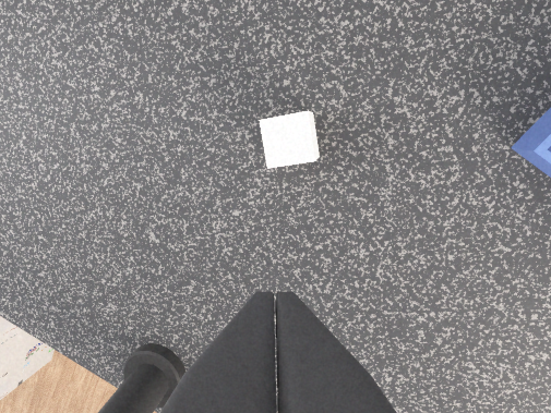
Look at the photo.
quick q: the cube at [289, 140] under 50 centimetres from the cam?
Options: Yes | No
Yes
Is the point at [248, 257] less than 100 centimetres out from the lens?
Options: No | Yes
Yes
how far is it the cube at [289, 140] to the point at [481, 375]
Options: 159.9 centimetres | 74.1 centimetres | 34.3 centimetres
34.3 centimetres
